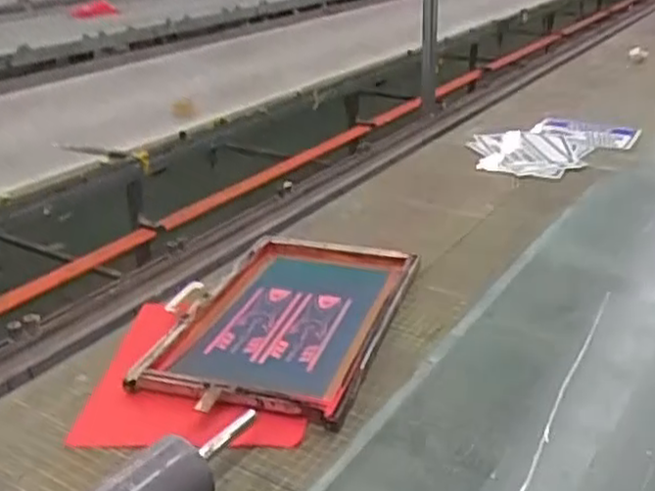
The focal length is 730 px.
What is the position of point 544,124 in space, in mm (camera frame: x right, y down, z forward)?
(775, -431, 2560)

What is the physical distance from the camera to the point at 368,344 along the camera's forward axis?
53.07 inches

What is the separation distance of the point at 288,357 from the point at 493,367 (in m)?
0.382

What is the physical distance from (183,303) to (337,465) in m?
0.521

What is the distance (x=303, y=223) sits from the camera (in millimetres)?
1872

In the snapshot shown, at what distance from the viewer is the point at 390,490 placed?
3.469ft

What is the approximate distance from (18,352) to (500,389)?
0.900m

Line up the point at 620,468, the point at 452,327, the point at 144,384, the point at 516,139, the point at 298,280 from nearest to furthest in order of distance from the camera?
1. the point at 620,468
2. the point at 144,384
3. the point at 452,327
4. the point at 298,280
5. the point at 516,139

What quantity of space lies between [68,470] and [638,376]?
3.261 ft

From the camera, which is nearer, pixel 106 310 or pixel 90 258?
pixel 106 310

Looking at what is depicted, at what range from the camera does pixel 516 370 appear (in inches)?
52.38

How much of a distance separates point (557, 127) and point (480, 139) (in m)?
0.351

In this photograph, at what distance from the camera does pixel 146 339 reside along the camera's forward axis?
1343 millimetres

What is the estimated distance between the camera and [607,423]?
46.83 inches

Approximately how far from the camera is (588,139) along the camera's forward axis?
2.397m

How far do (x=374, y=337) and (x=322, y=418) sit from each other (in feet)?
0.763

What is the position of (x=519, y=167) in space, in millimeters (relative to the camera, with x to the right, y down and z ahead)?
(585, -237, 2193)

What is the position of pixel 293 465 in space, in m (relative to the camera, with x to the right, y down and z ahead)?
(-0.053, 0.339, 1.126)

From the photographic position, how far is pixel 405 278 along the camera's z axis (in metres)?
1.581

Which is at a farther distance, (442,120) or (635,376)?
(442,120)

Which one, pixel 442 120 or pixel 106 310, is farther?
pixel 442 120

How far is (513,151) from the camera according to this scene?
2.354m

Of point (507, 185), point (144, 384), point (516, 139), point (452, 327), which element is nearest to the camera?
point (144, 384)
